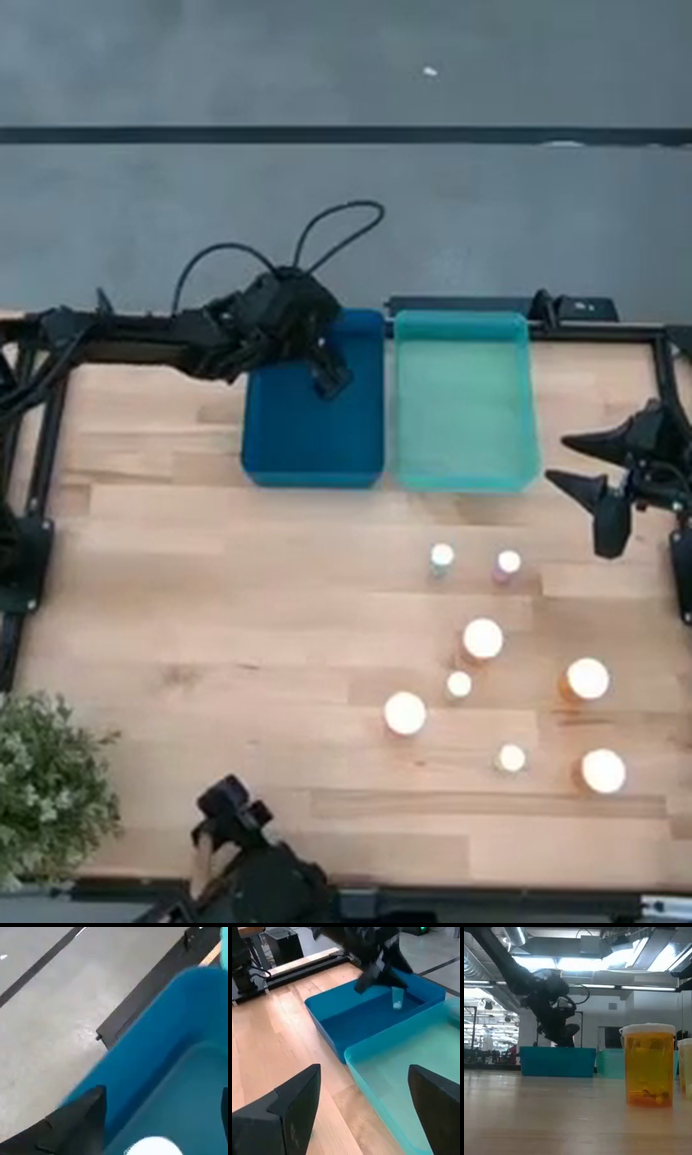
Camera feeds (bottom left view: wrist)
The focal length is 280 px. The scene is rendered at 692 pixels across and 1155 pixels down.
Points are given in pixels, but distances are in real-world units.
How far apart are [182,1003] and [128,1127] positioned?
8.5 cm

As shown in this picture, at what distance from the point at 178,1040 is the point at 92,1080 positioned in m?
0.069

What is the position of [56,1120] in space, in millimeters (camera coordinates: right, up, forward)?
(-15, -22, 76)

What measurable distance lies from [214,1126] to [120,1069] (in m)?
0.070

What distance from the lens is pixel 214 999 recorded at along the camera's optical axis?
15.9 cm

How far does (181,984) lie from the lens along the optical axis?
148 mm

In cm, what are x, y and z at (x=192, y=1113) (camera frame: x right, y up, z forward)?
(5.0, -4.5, 17.0)

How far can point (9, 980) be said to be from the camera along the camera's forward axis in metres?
1.686

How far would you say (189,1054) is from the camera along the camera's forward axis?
0.189 metres

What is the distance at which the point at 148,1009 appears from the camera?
0.451 feet

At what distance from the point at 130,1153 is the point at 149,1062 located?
64mm

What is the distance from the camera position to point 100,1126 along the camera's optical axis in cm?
9.6

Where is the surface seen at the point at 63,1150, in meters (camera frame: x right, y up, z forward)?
(-0.012, -0.025, 0.065)

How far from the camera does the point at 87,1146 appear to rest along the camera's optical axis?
0.082 metres

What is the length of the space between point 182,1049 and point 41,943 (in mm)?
1742

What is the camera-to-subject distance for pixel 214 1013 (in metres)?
0.169

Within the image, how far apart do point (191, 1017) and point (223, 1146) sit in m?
0.079

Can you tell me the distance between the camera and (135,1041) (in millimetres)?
142
